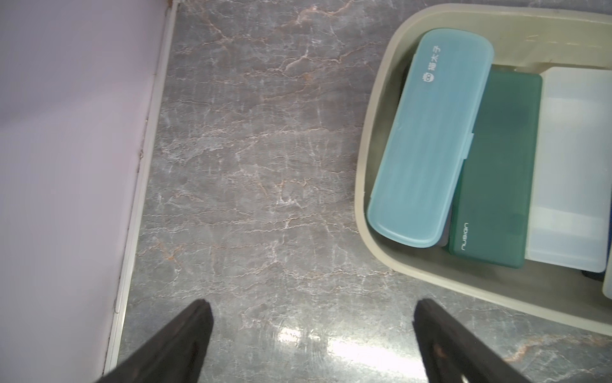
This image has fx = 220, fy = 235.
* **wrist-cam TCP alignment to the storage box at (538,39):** right: 23.7 cm and up: 11.7 cm
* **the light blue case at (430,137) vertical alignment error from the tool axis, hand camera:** up: 3.2 cm
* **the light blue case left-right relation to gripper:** right
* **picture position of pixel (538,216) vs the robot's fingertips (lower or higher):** higher
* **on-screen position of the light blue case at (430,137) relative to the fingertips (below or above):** above
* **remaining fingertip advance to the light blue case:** 15.7 cm
